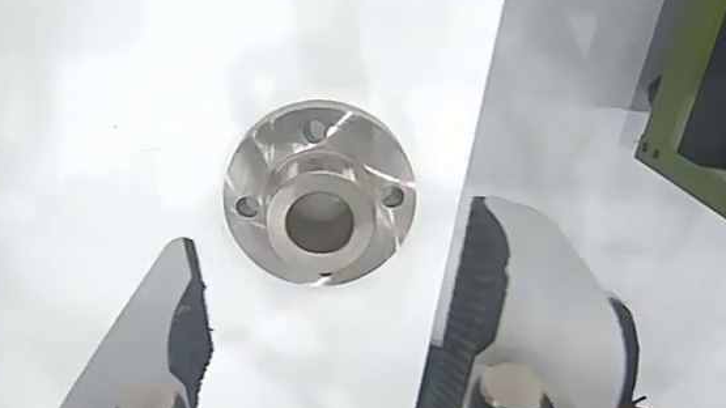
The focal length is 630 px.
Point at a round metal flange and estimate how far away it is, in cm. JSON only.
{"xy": [322, 194], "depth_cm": 17.2}
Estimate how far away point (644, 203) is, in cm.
84.5
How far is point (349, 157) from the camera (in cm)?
17.4
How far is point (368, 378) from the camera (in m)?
0.220
